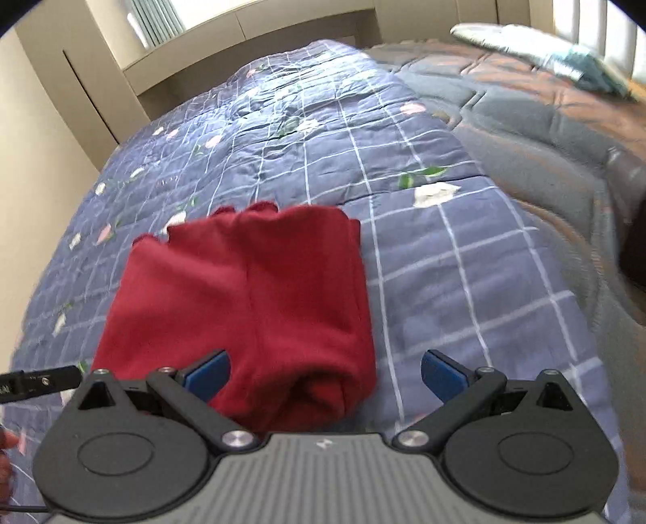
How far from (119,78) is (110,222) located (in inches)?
53.85

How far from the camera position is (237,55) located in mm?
1441

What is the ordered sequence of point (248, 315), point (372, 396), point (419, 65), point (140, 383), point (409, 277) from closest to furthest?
point (140, 383) < point (372, 396) < point (248, 315) < point (409, 277) < point (419, 65)

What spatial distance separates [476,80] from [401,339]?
2.268ft

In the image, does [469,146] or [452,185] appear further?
[469,146]

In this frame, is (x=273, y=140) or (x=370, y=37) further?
(x=370, y=37)

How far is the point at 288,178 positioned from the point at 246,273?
0.593 ft

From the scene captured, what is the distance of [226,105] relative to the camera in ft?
2.459

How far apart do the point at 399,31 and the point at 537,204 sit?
1503mm

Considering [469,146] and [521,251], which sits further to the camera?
[469,146]

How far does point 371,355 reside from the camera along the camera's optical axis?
190mm

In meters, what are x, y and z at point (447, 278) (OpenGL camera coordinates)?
(0.098, 0.002, -0.227)

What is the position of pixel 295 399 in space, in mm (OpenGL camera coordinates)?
(-19, -75, -180)

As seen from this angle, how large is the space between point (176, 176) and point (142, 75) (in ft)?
4.346

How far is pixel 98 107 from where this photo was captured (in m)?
1.176

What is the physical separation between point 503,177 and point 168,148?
2.521ft

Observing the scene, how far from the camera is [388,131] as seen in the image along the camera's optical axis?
14.83 inches

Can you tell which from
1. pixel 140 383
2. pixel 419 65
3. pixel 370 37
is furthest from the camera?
pixel 370 37

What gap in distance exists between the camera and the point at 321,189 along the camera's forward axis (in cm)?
33.7

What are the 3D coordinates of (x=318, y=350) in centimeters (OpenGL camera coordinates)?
(-0.5, -4.2, -18.2)

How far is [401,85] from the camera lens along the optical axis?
458mm

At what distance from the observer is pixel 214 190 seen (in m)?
0.412

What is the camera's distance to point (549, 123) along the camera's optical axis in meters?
0.381
